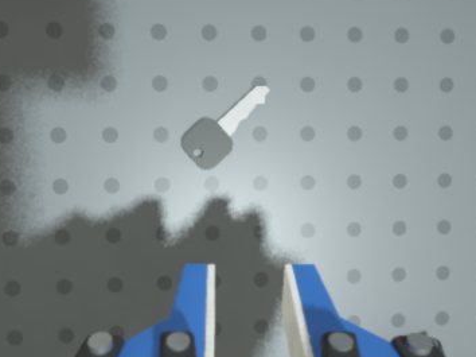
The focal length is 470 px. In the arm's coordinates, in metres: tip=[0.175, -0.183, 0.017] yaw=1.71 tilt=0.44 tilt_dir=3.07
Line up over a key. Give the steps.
Key: at (219, 131)
Going straight down, the gripper lands at: (217, 245)
Offset right in the image: about 0.001 m
Offset up in the image: about 0.049 m
Image right, in the arm's axes = (cos(yaw), sin(yaw)) = (cos(1.71), sin(1.71)) = (-0.139, 0.990)
Image up, in the arm's axes = (-sin(yaw), cos(yaw)) = (-0.990, -0.139)
Move = offset right * image right + offset up * image up = 0.001 * (-0.139, 0.990) + 0.049 * (-0.990, -0.139) = (-0.049, -0.006) m
New position = tip + move = (0.175, -0.183) + (-0.049, -0.006) = (0.126, -0.189) m
Length of the move = sqrt((-0.049)^2 + (-0.006)^2) = 0.049 m
Lined up before the move (within 0.02 m)? 0.049 >= 0.02, so no
